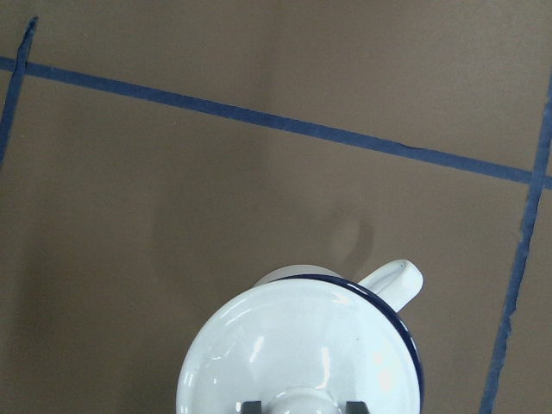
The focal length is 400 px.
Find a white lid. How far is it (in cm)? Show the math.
Pixel: (292, 357)
Endpoints: (191, 346), (405, 346)
Apparent size = 405 − 191 = 214 px
Actual size ≈ 9.2 cm
Distance = focal length × actual size / apparent size = 400 × 9.2 / 214 = 17.2 cm
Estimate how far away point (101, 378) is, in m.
0.298
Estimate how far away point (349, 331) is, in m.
0.168
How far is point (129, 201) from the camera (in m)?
0.298
